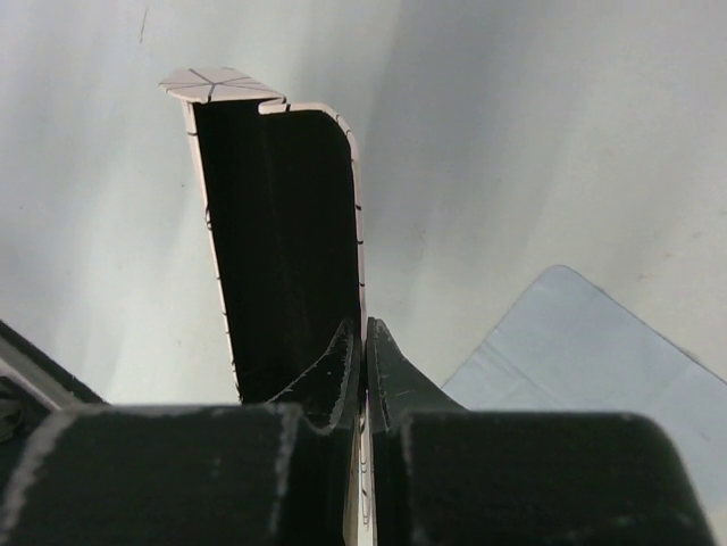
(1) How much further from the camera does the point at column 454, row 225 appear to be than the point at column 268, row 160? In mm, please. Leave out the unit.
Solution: 107
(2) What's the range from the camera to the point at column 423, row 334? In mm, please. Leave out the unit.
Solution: 273
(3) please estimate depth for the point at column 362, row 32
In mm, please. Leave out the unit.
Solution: 265
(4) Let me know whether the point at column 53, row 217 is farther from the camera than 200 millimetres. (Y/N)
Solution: Y
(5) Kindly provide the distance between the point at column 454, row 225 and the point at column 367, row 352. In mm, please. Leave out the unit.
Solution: 162
